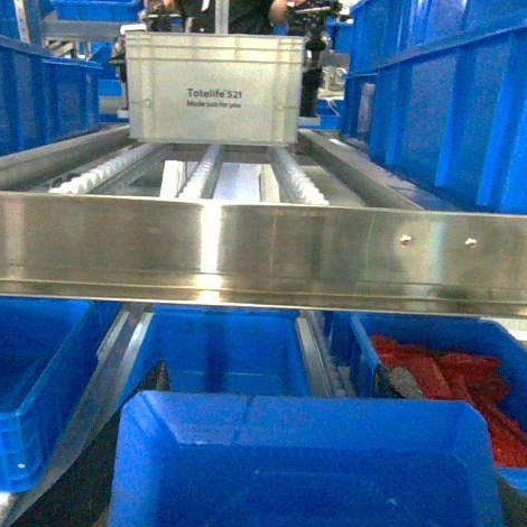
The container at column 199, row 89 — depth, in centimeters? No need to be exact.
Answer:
98 cm
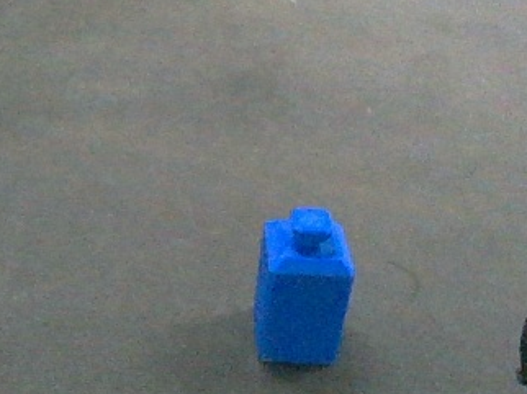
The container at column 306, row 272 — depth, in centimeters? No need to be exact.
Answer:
35 cm
